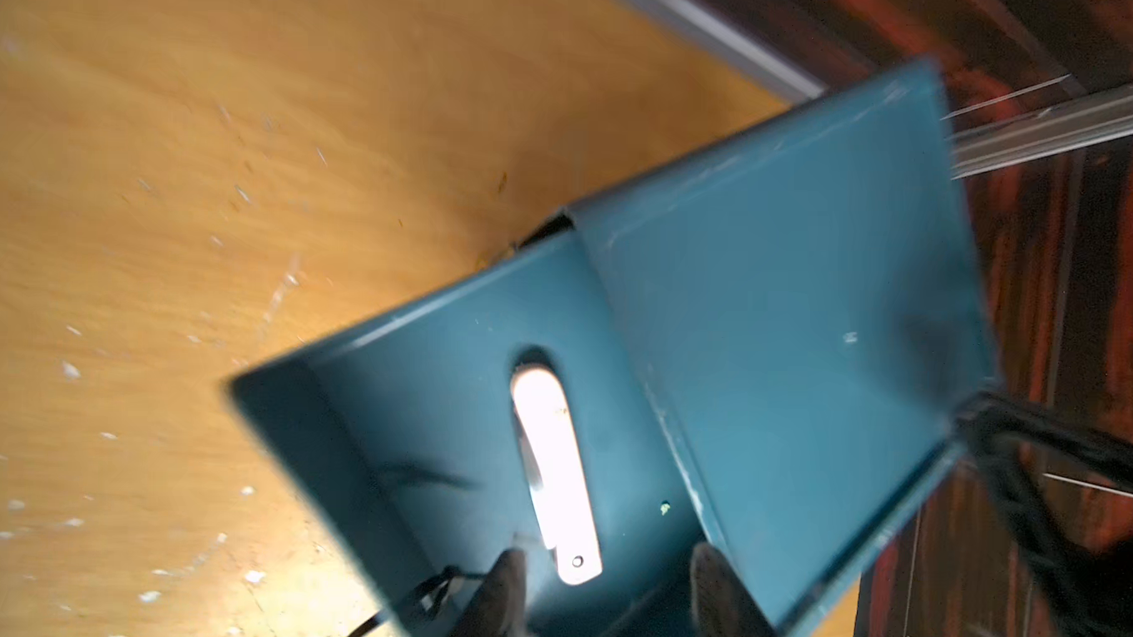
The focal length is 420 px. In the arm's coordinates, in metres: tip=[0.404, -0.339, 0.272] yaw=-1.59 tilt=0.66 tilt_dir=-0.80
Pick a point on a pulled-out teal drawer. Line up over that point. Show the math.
Pulled-out teal drawer: pixel (443, 406)
Where the gripper would land: (490, 448)
Gap right in the image ≈ -0.018 m
Gap up in the image ≈ 0.019 m
Image right, in the arm's axes = (cos(yaw), sin(yaw)) = (cos(-1.59), sin(-1.59)) = (-0.019, -1.000)
Image up, in the arm's axes = (-sin(yaw), cos(yaw)) = (1.000, -0.019)
Move = gap right × image right + gap up × image up = -0.018 × (-0.019, -1.000) + 0.019 × (1.000, -0.019) = (0.019, 0.018) m
New position = tip + move = (0.404, -0.339) + (0.019, 0.018) = (0.423, -0.321) m
Distance to move = √(0.019² + 0.018²) = 0.026 m
Lined up before the move (within 0.02 m)? 0.026 ≥ 0.02, so no
